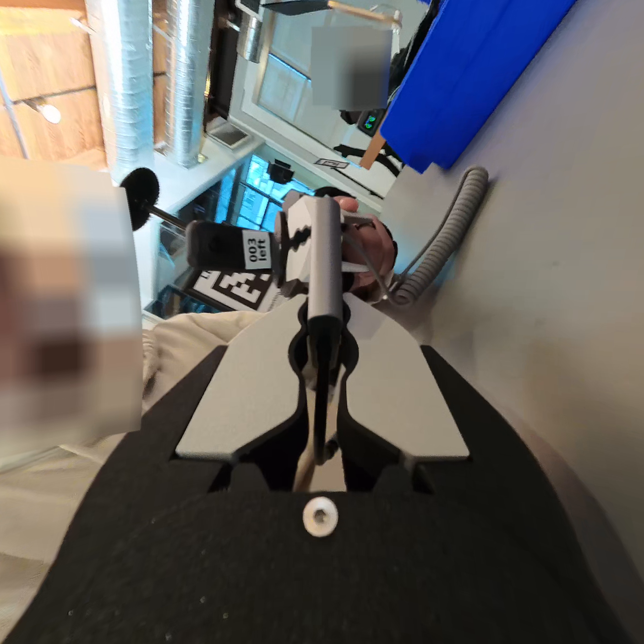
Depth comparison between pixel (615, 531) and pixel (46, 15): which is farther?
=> pixel (46, 15)
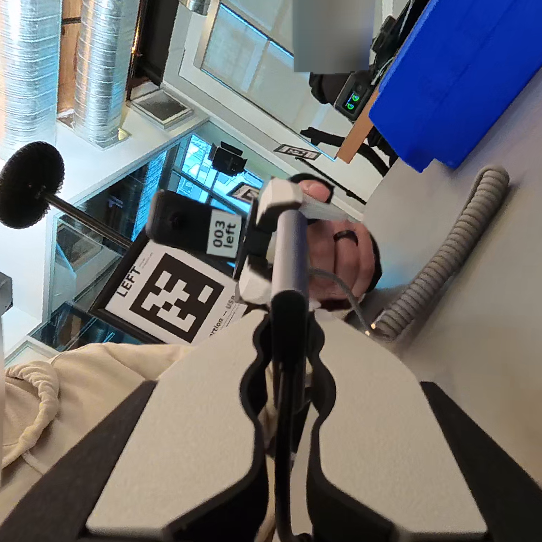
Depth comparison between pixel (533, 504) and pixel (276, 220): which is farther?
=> pixel (276, 220)
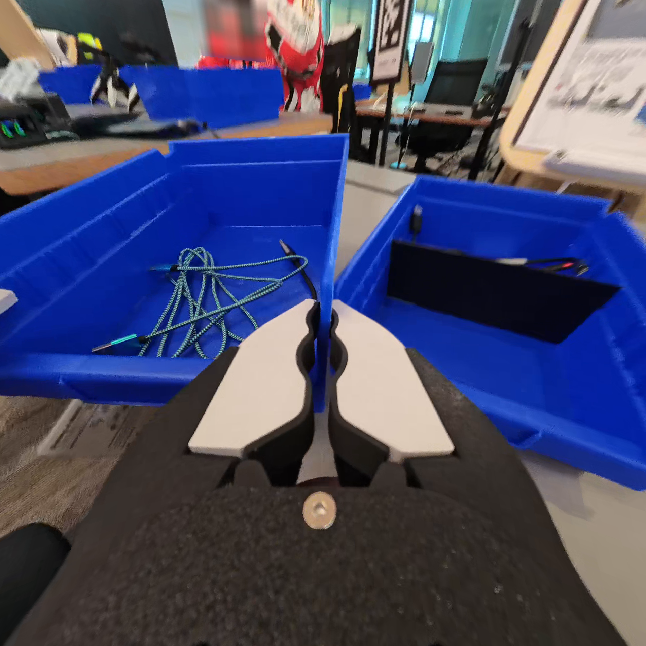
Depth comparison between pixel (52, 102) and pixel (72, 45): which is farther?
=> pixel (72, 45)
